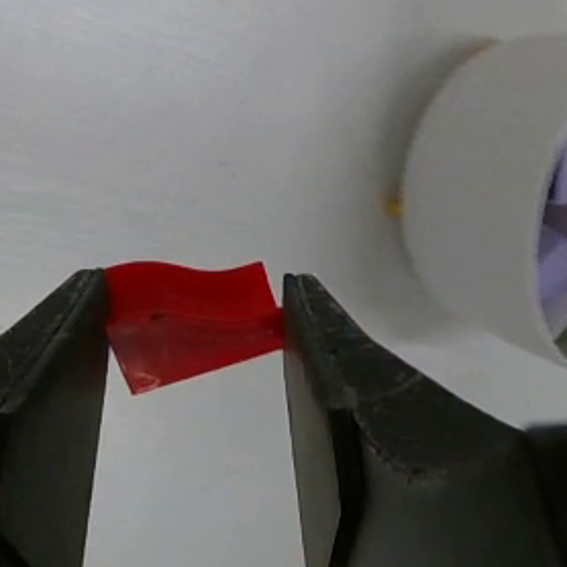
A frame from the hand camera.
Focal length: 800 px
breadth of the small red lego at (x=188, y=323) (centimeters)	2.0
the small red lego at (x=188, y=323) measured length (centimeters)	3.2
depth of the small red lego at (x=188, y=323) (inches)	5.6
